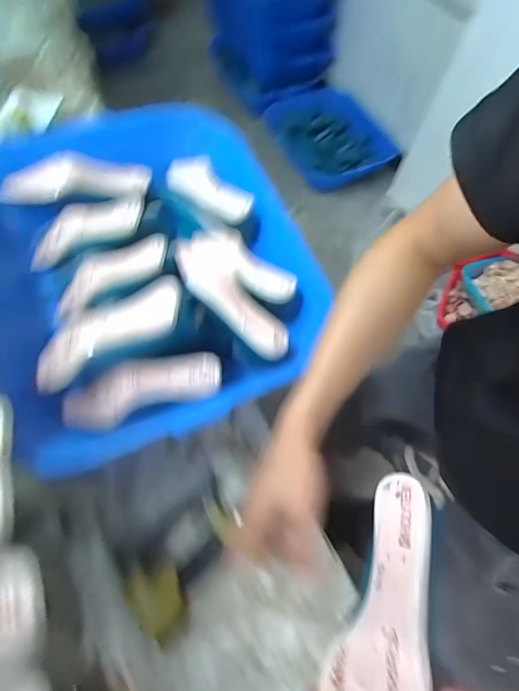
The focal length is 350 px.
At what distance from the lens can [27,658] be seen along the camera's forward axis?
20.0 centimetres

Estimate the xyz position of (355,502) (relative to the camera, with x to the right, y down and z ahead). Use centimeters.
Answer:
(27.6, 45.2, 100.5)

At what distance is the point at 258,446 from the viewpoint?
589 mm

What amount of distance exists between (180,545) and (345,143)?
1753 millimetres

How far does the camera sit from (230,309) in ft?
1.749

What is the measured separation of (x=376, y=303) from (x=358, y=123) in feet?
5.577

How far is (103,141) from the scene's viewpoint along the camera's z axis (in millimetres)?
658

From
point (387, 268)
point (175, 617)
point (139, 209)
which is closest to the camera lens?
point (387, 268)

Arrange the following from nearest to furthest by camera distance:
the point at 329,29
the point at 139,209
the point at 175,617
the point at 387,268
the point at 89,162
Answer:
the point at 387,268
the point at 175,617
the point at 139,209
the point at 89,162
the point at 329,29

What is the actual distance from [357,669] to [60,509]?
44.4cm

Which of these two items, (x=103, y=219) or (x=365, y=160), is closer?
(x=103, y=219)

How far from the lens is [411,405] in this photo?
496 mm

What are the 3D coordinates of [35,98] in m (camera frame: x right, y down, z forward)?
(-0.554, -0.611, 0.859)

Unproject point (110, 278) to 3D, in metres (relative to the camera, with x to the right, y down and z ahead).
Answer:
(-0.244, -0.110, 0.572)

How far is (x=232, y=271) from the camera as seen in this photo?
0.575 metres

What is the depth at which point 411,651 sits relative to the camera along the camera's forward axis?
0.252 meters

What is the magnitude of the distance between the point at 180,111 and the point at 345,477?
0.992m

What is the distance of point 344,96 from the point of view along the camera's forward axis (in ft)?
5.415

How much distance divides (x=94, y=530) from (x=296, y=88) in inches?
76.05

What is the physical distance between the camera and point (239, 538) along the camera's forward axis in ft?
1.708

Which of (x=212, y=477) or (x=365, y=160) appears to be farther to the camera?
(x=365, y=160)

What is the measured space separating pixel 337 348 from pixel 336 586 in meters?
0.407

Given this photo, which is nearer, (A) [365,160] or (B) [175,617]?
(B) [175,617]
